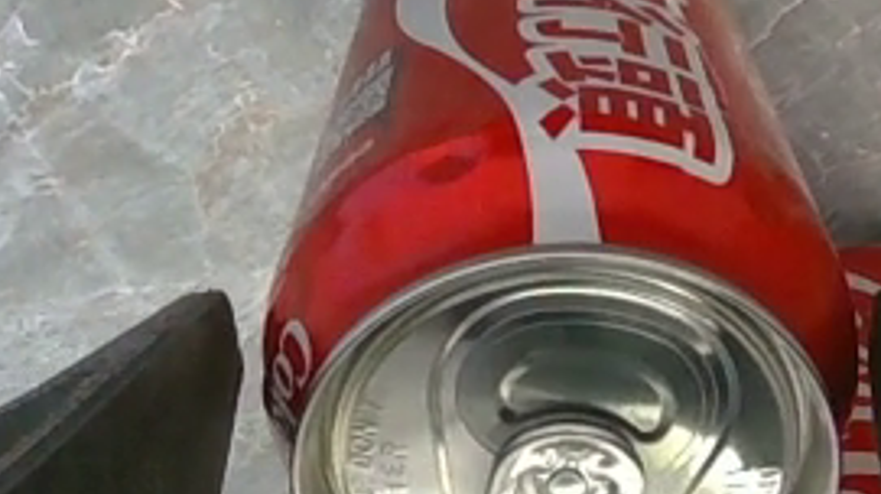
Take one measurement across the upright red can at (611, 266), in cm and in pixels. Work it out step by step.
Actual span ≈ 5.7 cm
Endpoints: (266, 365), (813, 209)
Span in pixels = √((813 - 266)² + (365 - 209)²) = 569 px
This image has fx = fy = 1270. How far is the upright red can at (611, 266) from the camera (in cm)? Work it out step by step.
Distance from the camera = focal length · actual span / span in pixels = 1270 · 5.7 / 569 = 12.7 cm
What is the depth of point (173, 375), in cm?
12.6
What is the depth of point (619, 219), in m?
0.116
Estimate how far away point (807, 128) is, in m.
0.235
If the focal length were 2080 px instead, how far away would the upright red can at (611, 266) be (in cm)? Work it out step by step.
Distance from the camera = focal length · actual span / span in pixels = 2080 · 5.7 / 569 = 20.8 cm
